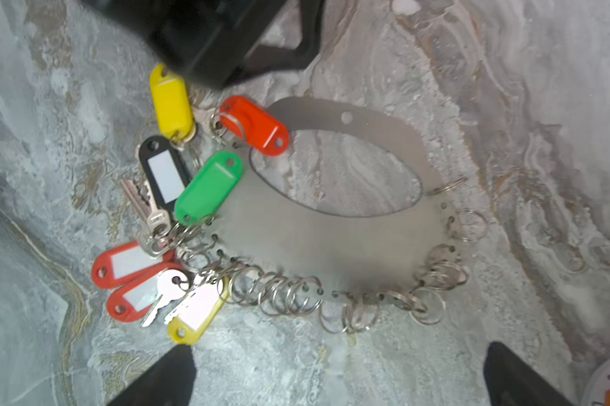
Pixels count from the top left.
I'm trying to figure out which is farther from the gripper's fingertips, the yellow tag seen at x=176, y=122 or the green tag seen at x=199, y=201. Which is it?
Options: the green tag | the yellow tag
the yellow tag
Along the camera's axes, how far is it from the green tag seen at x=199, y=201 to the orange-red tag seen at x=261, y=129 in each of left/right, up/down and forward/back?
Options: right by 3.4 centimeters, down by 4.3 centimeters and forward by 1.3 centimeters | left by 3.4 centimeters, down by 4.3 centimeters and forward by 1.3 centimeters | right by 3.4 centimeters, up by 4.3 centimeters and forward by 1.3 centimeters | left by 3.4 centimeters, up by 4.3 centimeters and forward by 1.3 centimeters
right by 3.4 centimeters, up by 4.3 centimeters and forward by 1.3 centimeters
